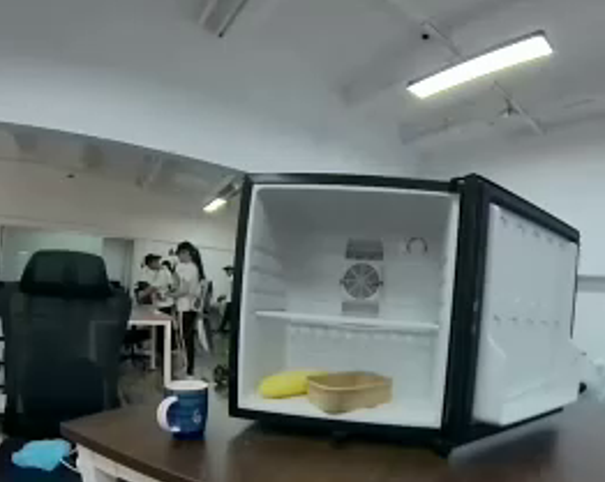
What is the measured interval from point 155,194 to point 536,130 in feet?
15.816

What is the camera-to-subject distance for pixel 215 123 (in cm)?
346.7

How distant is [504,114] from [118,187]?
4749mm

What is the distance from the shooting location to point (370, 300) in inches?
31.52

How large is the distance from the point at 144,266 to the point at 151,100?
2464 mm

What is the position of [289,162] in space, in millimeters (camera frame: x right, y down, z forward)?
(-148, -845, 3915)

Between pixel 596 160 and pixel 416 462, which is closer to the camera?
pixel 416 462

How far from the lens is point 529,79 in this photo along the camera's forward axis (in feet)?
9.440

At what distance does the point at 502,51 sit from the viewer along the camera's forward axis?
2191mm

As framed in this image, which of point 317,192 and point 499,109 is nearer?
point 317,192

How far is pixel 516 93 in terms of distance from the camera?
10.221 feet

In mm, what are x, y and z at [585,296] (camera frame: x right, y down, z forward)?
(2730, 424, 2645)

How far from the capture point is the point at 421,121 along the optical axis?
416.1cm

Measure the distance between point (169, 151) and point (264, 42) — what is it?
1.409m

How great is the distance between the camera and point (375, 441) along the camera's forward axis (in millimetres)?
563

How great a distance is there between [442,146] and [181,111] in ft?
10.316

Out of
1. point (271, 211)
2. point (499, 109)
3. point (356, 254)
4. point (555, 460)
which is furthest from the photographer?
point (499, 109)

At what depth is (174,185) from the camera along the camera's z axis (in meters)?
5.150

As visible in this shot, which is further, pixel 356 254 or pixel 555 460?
pixel 356 254

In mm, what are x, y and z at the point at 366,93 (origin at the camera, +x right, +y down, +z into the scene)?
(644, -1687, 3918)

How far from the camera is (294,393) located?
0.665 m

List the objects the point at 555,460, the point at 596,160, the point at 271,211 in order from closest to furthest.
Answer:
the point at 555,460 < the point at 271,211 < the point at 596,160

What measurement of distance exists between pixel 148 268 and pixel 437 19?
4.387 m
